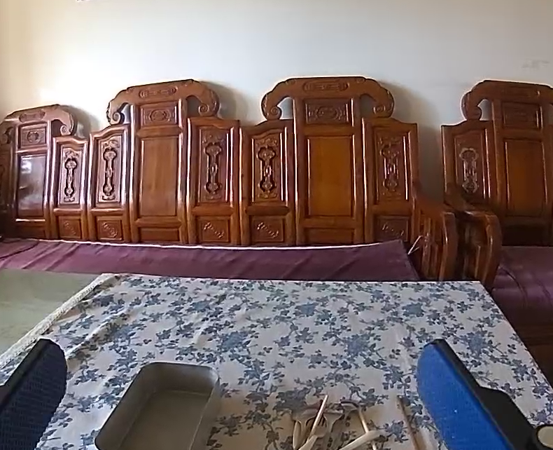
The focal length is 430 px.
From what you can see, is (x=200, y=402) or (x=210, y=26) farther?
(x=210, y=26)

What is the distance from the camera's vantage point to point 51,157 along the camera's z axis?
1.867m

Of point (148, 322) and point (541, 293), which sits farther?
point (541, 293)

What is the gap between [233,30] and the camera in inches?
65.90

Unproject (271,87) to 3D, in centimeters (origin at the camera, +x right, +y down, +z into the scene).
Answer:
(-1.6, -56.4, 171.3)

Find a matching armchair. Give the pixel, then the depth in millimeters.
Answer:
(551, 230), 1507 millimeters

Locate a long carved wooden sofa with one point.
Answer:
[216, 181]

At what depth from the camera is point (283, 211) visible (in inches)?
66.78

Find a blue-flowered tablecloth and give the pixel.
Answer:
[313,328]

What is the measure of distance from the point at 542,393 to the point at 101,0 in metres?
2.147

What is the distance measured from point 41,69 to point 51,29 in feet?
0.692

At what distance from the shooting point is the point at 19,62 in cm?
183.9

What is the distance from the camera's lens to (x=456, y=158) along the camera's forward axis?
158.7 cm

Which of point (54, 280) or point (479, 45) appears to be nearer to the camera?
point (54, 280)

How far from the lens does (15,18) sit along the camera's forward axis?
1784 millimetres

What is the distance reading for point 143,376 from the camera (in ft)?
1.977

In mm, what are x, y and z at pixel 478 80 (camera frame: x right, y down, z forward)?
(836, -583, 1564)

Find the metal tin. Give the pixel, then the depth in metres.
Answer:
[158,426], 0.551 metres

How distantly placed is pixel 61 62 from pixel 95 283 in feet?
4.386

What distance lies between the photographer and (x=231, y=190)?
1.727 m

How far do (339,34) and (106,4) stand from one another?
3.545 ft
